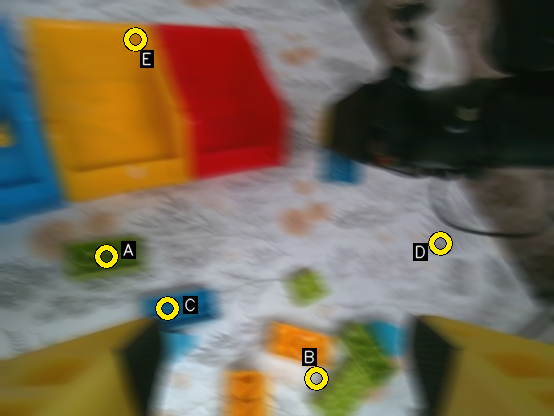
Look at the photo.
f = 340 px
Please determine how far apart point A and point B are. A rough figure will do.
10 inches.
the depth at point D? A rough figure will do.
20 inches.
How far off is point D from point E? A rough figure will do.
19 inches.
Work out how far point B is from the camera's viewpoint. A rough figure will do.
14 inches.
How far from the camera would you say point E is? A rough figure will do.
15 inches.
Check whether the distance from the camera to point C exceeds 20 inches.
No.
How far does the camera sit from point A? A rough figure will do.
12 inches.
